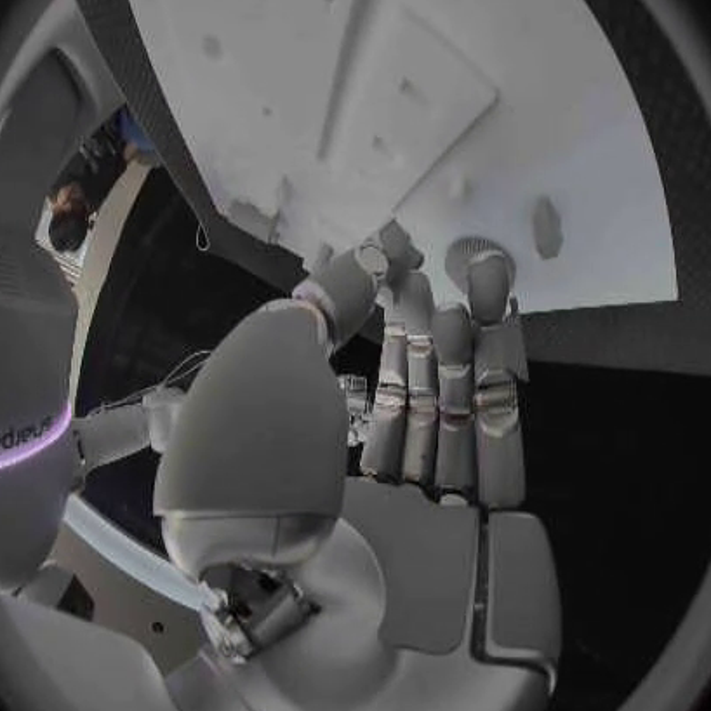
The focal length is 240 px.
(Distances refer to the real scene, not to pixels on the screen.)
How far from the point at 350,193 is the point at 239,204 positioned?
156 mm

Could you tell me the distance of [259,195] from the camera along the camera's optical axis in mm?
211

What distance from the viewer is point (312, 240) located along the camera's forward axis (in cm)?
26.4

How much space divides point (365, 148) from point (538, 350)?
0.310 m

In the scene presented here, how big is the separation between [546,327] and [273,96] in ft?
1.021

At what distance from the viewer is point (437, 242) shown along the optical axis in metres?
0.185

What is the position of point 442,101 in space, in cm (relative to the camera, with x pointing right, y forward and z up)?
(4.1, 7.8, 9.3)

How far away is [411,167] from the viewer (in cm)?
12.2

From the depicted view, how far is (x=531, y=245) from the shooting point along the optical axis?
129mm

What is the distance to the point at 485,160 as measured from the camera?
0.099 meters

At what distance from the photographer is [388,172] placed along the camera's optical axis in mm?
134

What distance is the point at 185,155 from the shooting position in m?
0.220

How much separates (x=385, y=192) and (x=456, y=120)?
2.92 inches

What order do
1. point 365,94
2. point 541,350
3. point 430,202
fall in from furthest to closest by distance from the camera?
point 541,350, point 430,202, point 365,94

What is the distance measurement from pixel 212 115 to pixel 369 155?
139 mm

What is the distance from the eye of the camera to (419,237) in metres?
0.191

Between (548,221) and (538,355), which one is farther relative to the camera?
(538,355)

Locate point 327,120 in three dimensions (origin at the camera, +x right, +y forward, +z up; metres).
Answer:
(-0.017, 0.117, 0.118)

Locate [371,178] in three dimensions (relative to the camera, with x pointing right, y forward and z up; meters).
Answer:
(0.011, 0.145, 0.100)

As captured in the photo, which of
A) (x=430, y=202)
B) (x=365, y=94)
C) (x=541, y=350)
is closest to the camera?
(x=365, y=94)

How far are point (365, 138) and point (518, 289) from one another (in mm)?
165

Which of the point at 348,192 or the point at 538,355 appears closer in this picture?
the point at 348,192
